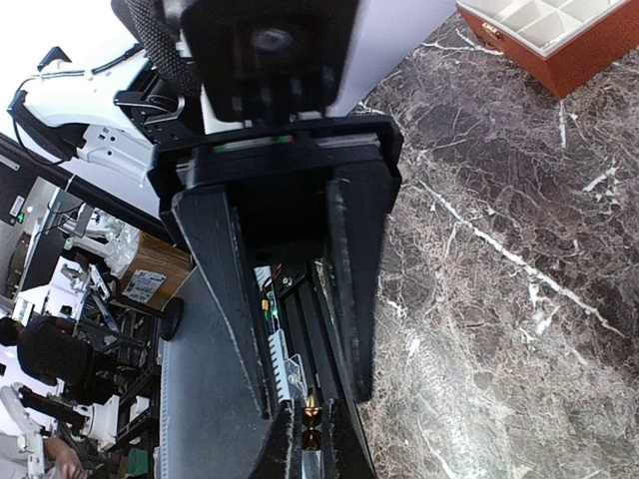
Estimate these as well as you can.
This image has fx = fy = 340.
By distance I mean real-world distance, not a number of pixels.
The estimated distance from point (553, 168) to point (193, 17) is 33 cm.
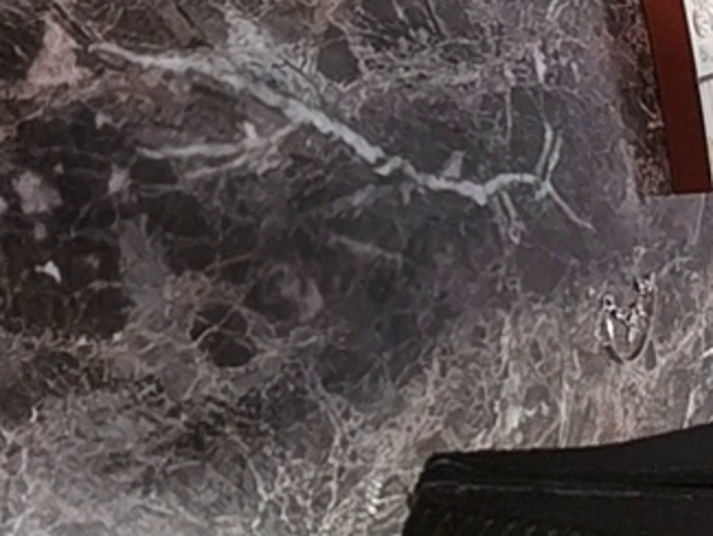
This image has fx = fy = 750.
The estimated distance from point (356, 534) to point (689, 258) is 29 cm.
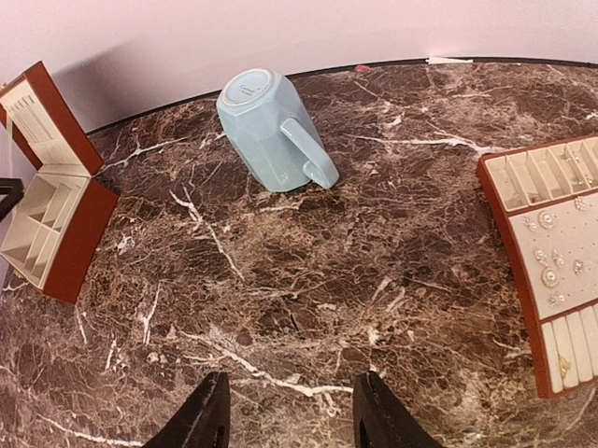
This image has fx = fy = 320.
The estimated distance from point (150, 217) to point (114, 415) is 25 cm.
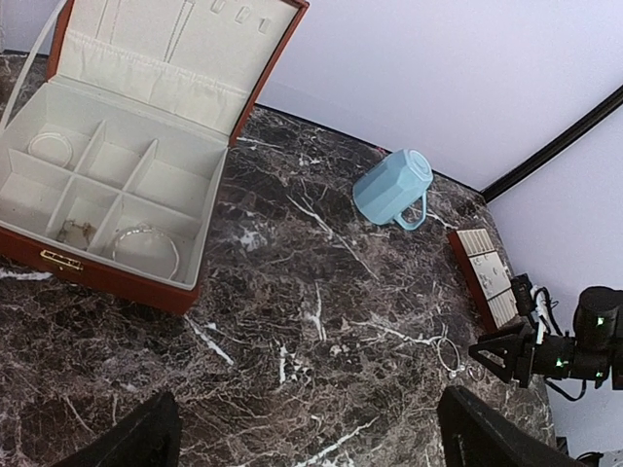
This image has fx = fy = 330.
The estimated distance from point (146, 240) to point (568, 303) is 90 cm.
